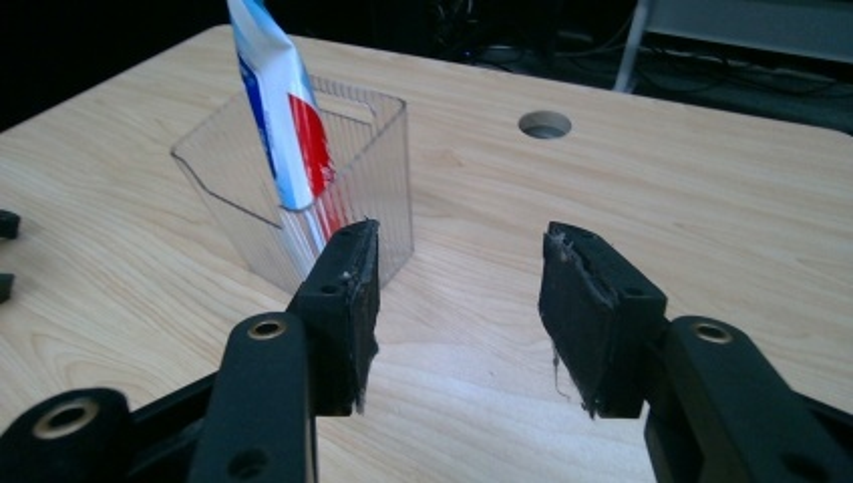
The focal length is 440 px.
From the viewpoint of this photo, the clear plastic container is 27.3 centimetres away.
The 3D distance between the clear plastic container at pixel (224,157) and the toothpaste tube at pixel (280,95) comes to 5.7 centimetres.
